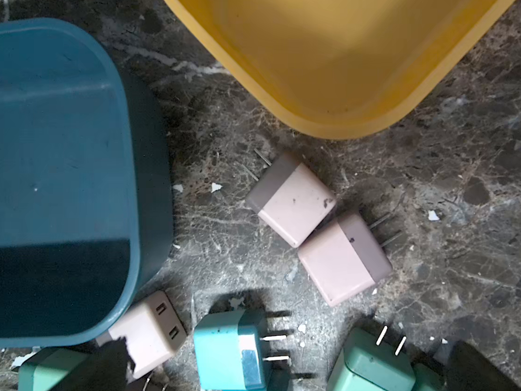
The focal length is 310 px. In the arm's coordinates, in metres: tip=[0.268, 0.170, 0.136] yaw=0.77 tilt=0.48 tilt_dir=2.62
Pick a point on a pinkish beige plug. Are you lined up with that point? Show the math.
Pinkish beige plug: at (345, 261)
Spot straight below the gripper: (308, 262)
Error right in the picture ≈ 0.023 m
Error up in the picture ≈ 0.002 m
Picture right, in the arm's axes = (cos(yaw), sin(yaw)) = (cos(0.77), sin(0.77)) = (0.718, 0.696)
Picture up, in the arm's axes = (-sin(yaw), cos(yaw)) = (-0.696, 0.718)
Move = error right · picture right + error up · picture up = 0.023 · (0.718, 0.696) + 0.002 · (-0.696, 0.718) = (0.015, 0.017) m
Goal = tip + move = (0.268, 0.170) + (0.015, 0.017) = (0.283, 0.187) m
Distance to move = √(0.015² + 0.017²) = 0.023 m
Lined up (within 0.02 m)? 0.023 ≥ 0.02, so no
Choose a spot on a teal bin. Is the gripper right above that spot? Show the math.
Teal bin: at (6, 209)
Spot straight below the gripper: (308, 262)
Error right in the picture ≈ -0.235 m
Error up in the picture ≈ 0.023 m
Picture right, in the arm's axes = (cos(yaw), sin(yaw)) = (cos(0.77), sin(0.77)) = (0.718, 0.696)
Picture up, in the arm's axes = (-sin(yaw), cos(yaw)) = (-0.696, 0.718)
Move = error right · picture right + error up · picture up = -0.235 · (0.718, 0.696) + 0.023 · (-0.696, 0.718) = (-0.185, -0.147) m
Goal = tip + move = (0.268, 0.170) + (-0.185, -0.147) = (0.083, 0.023) m
Distance to move = √((-0.185)² + (-0.147)²) = 0.236 m
Lined up (within 0.02 m)? 0.236 ≥ 0.02, so no
